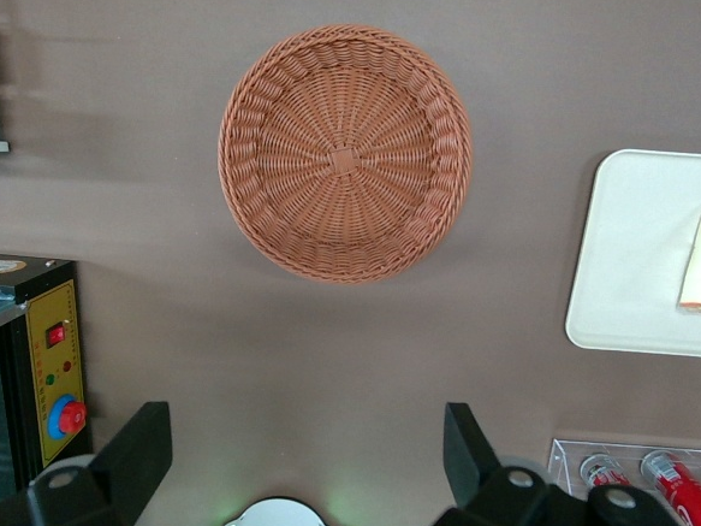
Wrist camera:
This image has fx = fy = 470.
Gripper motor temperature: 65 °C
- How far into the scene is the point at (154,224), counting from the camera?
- 61.9 centimetres
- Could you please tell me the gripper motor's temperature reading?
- 65 °C
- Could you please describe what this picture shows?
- A round woven basket sits on a grey surface, with a white tray to the right, red cans in a clear container at the lower right, a black and yellow control box on the left, and black gripper fingers at the bottom.
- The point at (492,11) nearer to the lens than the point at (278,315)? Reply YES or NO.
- YES
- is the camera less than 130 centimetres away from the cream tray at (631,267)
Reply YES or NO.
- YES
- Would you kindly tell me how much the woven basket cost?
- Sorry, the photo can't tell me that.
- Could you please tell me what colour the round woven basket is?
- Reddish brown
